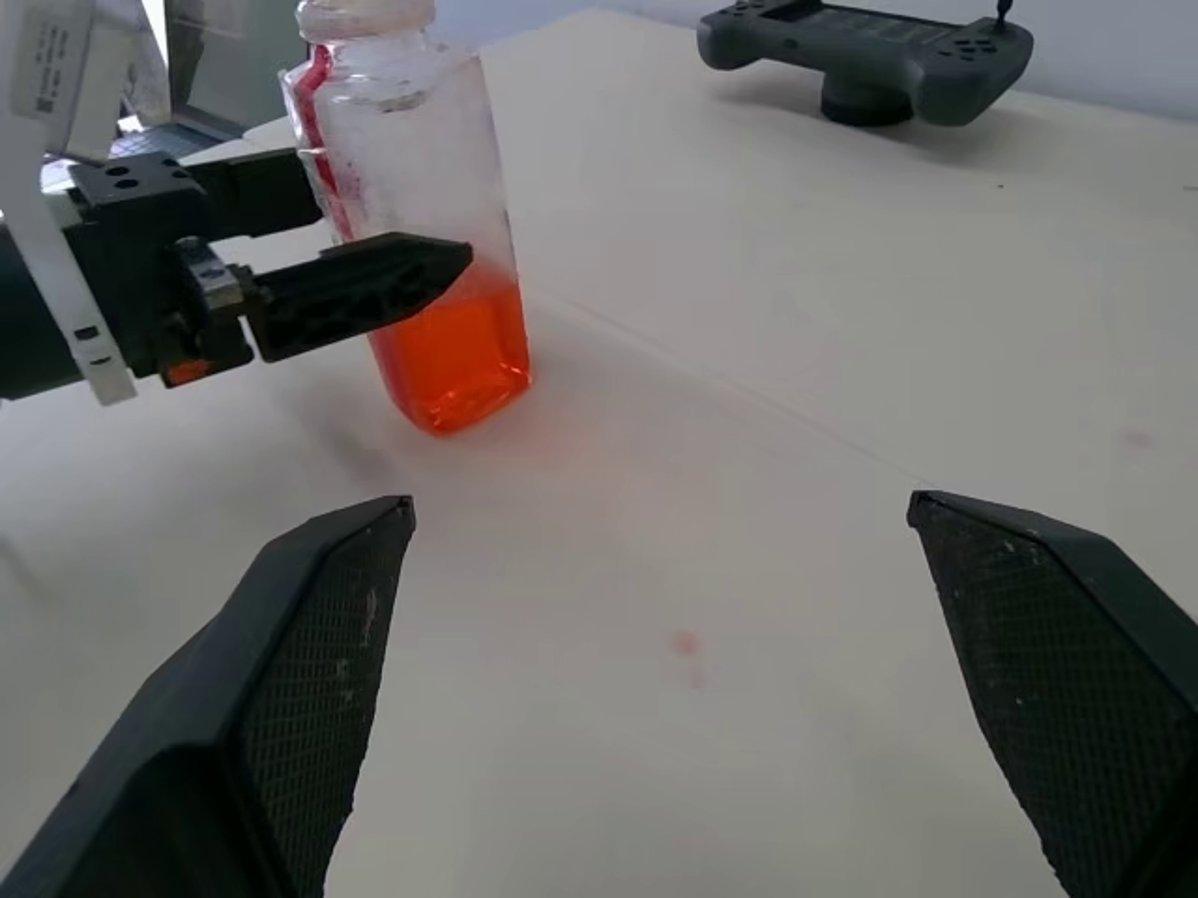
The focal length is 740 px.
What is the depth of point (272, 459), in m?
0.282
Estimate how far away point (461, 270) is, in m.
0.247
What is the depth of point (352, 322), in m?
0.228
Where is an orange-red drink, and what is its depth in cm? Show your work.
Location: (450, 356)
Edges: (394, 401), (521, 312)
Apparent size = sqrt((521 - 394)**2 + (401 - 312)**2) = 155 px
True size ~ 6.0 cm
Distance from the camera = focal length * true size / apparent size = 740 * 6.0 / 155 = 28.6 cm
